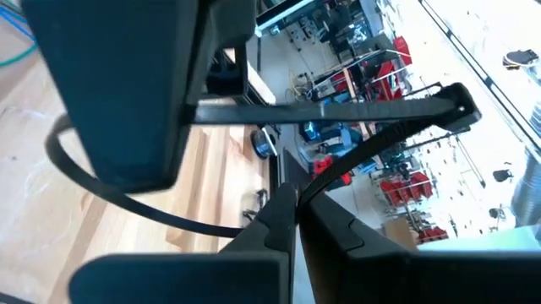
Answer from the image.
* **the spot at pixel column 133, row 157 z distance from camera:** 5 cm
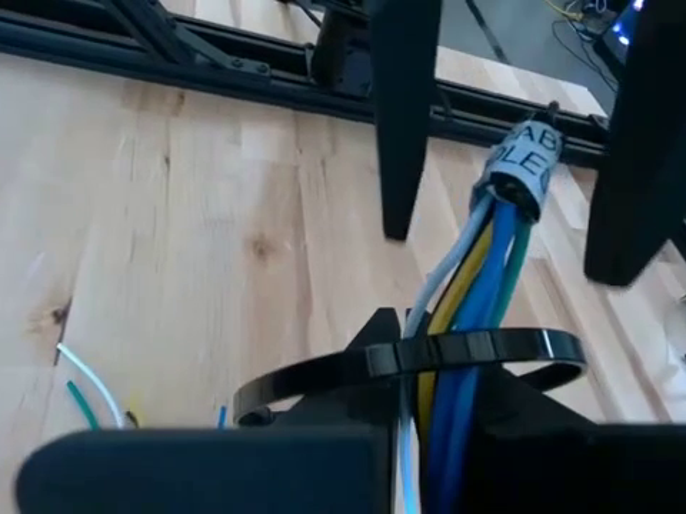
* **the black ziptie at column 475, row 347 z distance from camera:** 7 cm
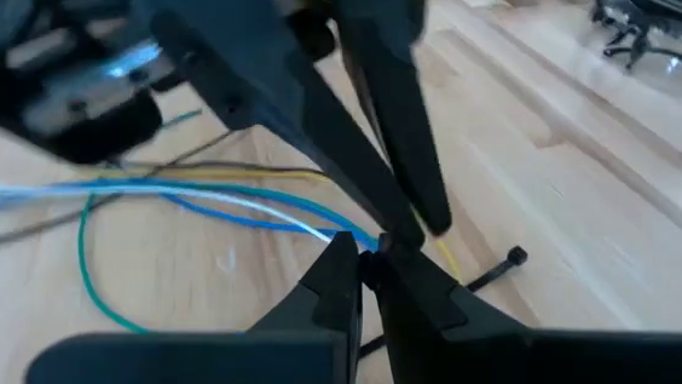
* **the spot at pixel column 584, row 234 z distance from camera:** 21 cm
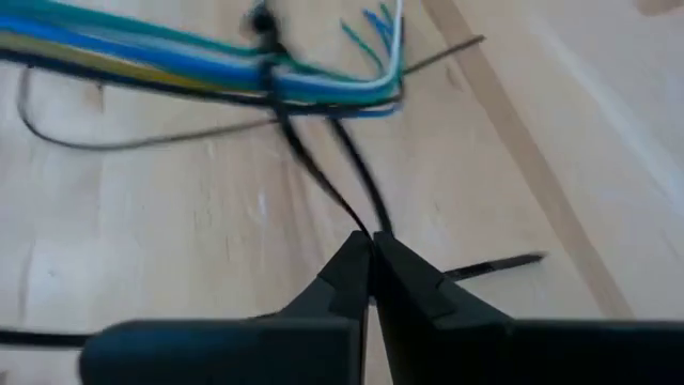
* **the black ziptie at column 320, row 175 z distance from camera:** 18 cm
